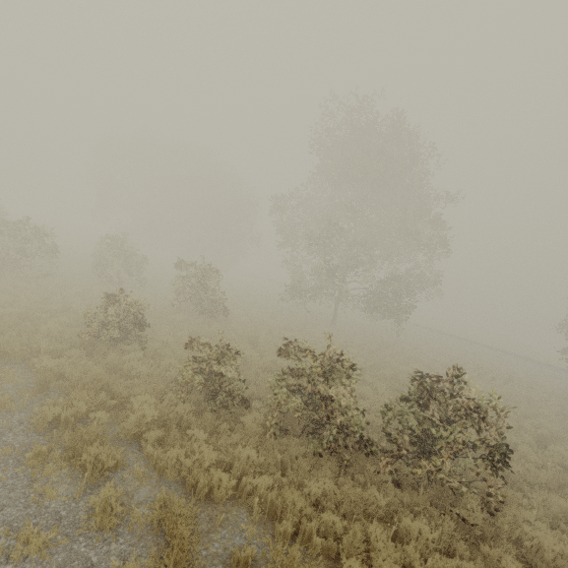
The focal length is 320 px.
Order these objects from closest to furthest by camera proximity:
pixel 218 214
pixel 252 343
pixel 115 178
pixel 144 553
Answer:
pixel 144 553 → pixel 252 343 → pixel 218 214 → pixel 115 178

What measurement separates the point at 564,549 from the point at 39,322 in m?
15.6

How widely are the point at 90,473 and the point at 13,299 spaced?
36.6 ft

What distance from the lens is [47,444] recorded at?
5.83 m

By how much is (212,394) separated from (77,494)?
4.37m

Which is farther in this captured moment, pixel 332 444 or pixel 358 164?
pixel 358 164

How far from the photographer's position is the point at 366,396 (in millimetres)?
12562

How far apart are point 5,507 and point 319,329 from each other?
742 inches

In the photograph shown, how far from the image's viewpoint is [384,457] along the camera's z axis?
7066 millimetres

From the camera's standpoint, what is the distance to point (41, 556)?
162 inches

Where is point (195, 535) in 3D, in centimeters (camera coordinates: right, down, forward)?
(-142, 404, 500)

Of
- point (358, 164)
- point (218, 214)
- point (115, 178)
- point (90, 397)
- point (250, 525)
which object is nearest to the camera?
point (250, 525)

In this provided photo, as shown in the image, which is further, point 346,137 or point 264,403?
point 346,137

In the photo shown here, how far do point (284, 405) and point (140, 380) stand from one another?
14.4 feet

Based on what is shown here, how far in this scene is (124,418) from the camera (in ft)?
25.1

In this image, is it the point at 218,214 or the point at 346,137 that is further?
the point at 218,214

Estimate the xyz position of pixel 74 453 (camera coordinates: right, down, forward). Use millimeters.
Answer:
(-3935, 3186, 5870)

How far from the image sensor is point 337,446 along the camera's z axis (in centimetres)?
781
